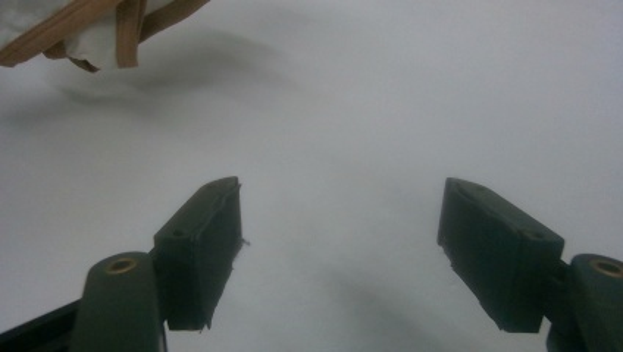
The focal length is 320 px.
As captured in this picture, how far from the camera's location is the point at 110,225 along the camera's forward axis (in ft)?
0.550

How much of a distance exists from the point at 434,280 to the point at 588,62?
216 millimetres

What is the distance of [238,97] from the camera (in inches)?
9.05

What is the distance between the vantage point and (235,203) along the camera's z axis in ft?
0.301

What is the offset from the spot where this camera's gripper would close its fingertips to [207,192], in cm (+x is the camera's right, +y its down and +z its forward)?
(-3.7, -0.2, -2.5)

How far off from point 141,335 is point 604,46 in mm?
337

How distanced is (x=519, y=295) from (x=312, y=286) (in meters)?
0.089

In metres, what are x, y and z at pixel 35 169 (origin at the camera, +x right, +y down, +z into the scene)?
(-0.171, -0.004, 0.197)

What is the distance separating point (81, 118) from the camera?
22.7 centimetres

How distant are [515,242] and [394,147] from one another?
0.416 ft

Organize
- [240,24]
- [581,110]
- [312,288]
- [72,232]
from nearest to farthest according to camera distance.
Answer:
1. [312,288]
2. [72,232]
3. [581,110]
4. [240,24]

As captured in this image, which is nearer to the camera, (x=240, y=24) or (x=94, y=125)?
(x=94, y=125)

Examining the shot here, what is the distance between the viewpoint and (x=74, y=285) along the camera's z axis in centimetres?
14.8

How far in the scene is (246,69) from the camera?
0.252 m

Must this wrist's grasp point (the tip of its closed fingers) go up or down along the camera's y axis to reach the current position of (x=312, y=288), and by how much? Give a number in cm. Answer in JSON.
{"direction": "down", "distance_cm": 4.3}

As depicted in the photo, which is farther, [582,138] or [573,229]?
[582,138]

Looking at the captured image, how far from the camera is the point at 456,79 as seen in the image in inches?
8.93

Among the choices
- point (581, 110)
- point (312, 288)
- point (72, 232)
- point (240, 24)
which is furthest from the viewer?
point (240, 24)

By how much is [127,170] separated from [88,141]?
0.152 ft

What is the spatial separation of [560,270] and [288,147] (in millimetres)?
150

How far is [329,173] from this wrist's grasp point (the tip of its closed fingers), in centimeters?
6.8

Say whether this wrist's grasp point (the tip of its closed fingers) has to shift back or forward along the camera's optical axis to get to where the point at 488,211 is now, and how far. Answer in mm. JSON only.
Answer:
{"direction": "back", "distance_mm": 37}

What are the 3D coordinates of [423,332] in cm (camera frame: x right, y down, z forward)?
(4.5, 6.2, 12.6)

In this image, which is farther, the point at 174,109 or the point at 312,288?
the point at 174,109

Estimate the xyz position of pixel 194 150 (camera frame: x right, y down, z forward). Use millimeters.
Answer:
(-73, -16, 199)

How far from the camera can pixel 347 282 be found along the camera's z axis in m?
0.141

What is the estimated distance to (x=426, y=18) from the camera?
11.29 inches
